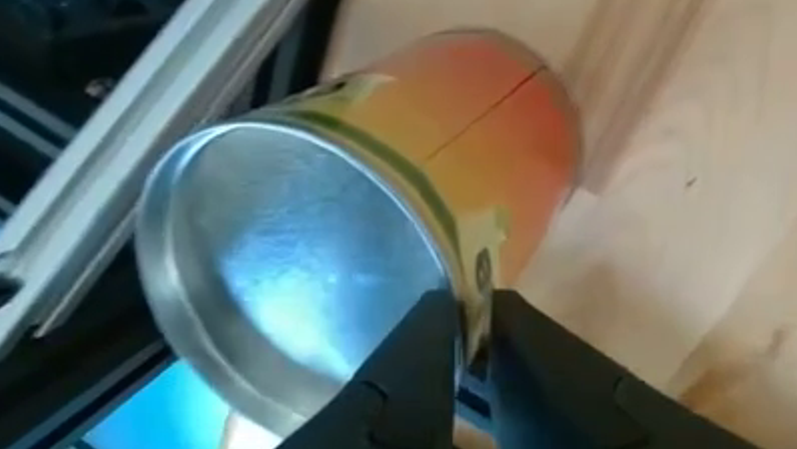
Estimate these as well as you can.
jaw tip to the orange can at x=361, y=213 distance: 2.7 centimetres
